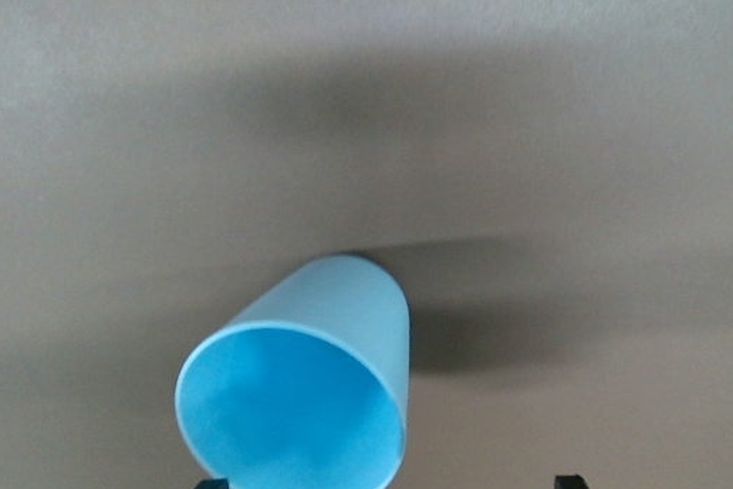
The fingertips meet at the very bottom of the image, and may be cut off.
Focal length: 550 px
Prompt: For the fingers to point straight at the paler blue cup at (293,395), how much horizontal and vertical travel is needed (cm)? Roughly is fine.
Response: Left by 5 cm / up by 0 cm.

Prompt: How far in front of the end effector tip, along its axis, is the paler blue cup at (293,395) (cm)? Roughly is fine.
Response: 7 cm.

